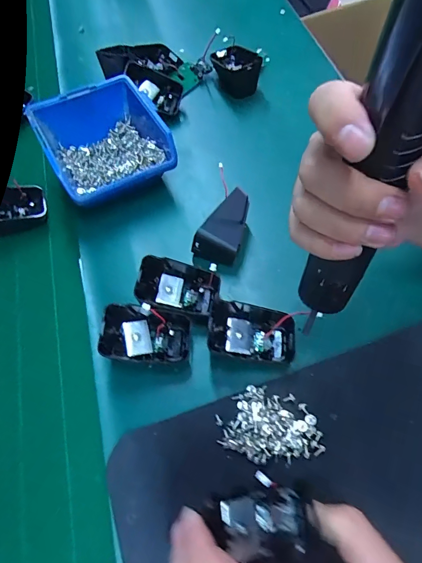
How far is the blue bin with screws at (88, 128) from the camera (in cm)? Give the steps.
Endpoints: (48, 163), (156, 113)
Real span: about 12.5 cm
Span in pixels = sqrt((156 - 48)^2 + (163 - 113)^2) = 119 px
Focal length: about 370 px
Distance = focal length * real span / span in pixels = 370 * 12.5 / 119 = 38.9 cm
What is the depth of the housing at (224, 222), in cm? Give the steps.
Endpoints: (238, 188), (209, 262)
Real span: about 7.4 cm
Span in pixels = sqrt((238 - 209)^2 + (262 - 188)^2) = 79 px
Distance = focal length * real span / span in pixels = 370 * 7.4 / 79 = 34.7 cm
